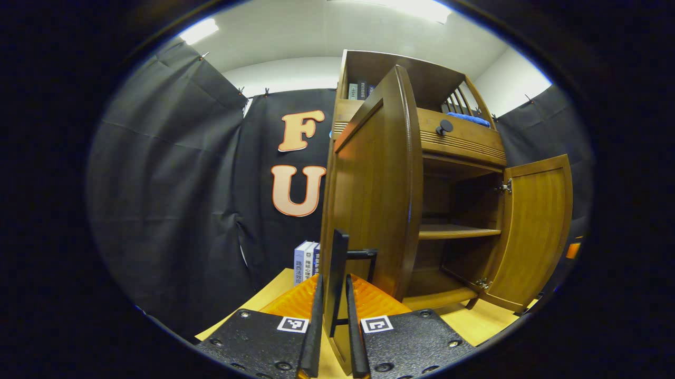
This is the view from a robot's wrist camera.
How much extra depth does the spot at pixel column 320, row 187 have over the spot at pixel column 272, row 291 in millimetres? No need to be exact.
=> Approximately 373 mm.
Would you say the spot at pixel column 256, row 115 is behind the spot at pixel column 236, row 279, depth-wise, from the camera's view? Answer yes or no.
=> Yes.
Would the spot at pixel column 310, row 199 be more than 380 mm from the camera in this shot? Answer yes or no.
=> Yes.
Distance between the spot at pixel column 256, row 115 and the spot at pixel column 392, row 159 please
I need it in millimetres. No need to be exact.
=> Approximately 1128 mm.
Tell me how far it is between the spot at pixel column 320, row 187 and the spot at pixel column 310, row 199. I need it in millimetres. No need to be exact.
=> Approximately 95 mm.
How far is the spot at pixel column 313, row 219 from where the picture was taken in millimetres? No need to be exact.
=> Approximately 885 mm.
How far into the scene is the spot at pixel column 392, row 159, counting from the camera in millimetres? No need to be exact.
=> Approximately 146 mm.
